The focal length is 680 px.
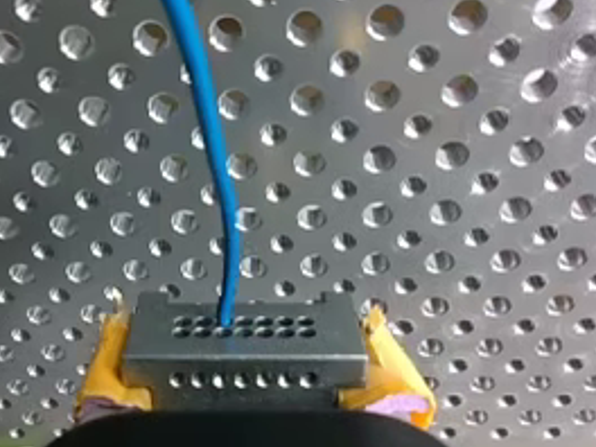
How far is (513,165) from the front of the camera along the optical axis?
0.665 ft

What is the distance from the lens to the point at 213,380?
0.372 feet

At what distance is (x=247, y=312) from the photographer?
0.12 m

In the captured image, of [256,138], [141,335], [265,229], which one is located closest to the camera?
[141,335]

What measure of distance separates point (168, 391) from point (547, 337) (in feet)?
0.56

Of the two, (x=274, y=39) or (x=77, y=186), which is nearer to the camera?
(x=274, y=39)

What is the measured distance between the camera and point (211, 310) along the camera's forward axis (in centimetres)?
12.4

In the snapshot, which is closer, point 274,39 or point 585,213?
point 274,39

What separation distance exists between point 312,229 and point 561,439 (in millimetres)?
145

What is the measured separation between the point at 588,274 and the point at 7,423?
23.3 centimetres

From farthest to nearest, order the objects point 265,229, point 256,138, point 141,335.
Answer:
point 265,229 > point 256,138 > point 141,335

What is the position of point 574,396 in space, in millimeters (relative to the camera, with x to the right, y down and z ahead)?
(103, 65, 265)

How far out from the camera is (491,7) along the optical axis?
0.573 ft

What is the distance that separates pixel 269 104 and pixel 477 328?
112mm

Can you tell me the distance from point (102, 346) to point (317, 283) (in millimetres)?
116

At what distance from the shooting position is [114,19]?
0.17 meters

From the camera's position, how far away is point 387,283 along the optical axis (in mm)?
230

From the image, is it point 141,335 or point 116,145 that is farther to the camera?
point 116,145

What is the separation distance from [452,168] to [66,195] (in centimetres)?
11.7

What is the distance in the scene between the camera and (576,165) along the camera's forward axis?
203 mm

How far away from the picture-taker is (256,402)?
116 mm

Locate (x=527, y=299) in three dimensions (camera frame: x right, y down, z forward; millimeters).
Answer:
(76, 25, 234)

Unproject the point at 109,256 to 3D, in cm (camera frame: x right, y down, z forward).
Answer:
(-6.3, 1.1, 22.3)
